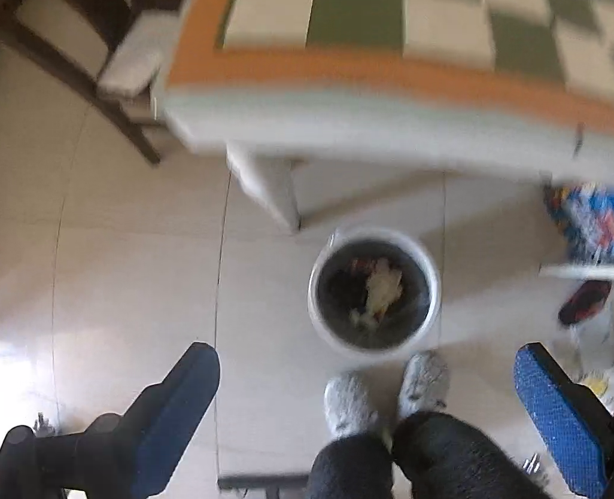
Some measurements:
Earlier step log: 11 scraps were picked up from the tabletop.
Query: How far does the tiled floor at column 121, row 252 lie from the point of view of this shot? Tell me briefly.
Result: Close to 99.4 cm.
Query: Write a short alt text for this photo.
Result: Open bin on a floor beside a table
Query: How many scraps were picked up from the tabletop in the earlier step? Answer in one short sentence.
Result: In the earlier step, 11 scraps were picked up.
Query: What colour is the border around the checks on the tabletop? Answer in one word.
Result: Orange
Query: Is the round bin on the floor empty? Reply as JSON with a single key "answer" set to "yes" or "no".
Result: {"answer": "no"}
